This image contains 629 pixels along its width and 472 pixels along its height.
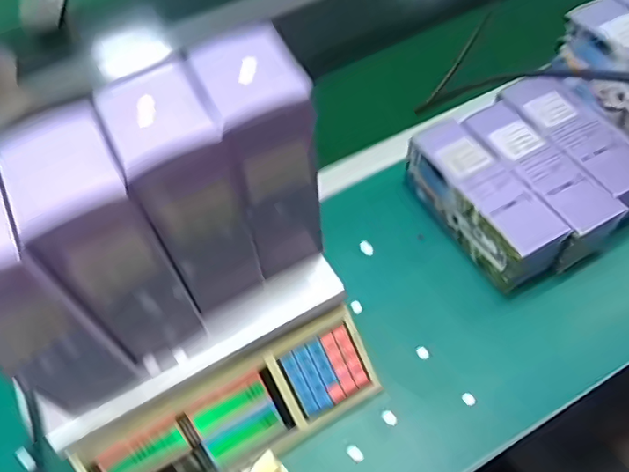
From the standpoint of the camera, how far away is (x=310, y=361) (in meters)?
0.48

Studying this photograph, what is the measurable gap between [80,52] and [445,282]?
71.5 cm

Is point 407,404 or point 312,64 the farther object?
point 312,64

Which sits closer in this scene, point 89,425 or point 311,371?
point 89,425

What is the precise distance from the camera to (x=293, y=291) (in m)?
0.48

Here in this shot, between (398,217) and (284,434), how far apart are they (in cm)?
28.4

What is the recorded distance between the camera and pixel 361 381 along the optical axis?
0.50m

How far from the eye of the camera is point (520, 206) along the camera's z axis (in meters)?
0.54

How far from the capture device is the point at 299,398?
48.2cm

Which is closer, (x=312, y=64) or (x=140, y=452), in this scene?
(x=140, y=452)

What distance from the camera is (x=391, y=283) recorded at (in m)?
0.59

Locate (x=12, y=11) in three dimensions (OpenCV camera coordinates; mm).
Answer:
(-527, -391, 900)

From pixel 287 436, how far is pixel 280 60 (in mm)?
330

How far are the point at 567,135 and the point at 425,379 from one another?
0.33m

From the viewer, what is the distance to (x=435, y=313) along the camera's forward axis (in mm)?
581

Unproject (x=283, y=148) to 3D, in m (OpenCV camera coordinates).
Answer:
(-0.023, -0.064, 0.378)

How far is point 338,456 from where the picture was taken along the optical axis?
1.578 ft

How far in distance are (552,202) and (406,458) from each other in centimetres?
29.7

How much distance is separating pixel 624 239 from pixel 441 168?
23.3 cm

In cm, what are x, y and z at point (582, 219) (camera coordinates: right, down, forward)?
(27.3, -1.6, 52.7)

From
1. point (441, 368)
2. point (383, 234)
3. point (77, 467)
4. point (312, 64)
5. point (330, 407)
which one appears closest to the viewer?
point (77, 467)

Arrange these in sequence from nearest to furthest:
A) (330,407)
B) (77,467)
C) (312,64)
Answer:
(77,467) < (330,407) < (312,64)

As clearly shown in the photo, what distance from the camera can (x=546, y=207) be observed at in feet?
1.76
